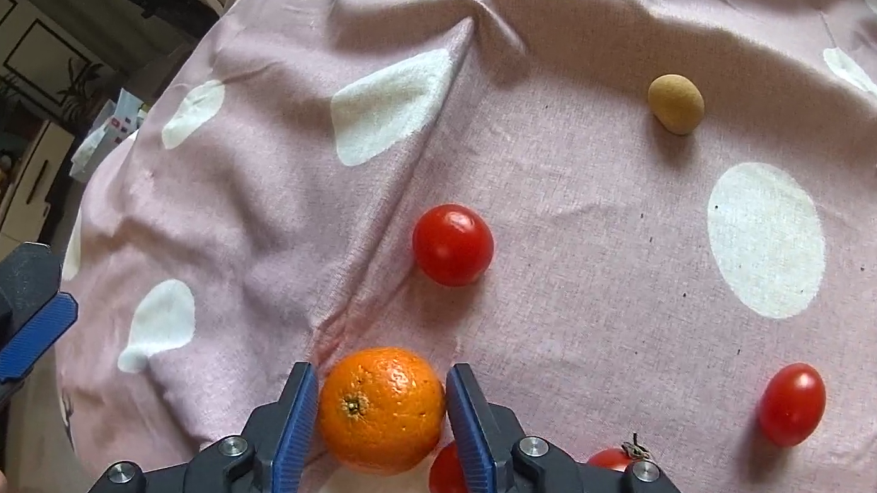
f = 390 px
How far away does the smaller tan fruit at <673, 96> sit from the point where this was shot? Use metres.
Around 0.114 m.

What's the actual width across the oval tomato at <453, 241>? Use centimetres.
Around 2.9 cm.

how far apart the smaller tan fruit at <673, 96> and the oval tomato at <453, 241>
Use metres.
Around 0.115 m.

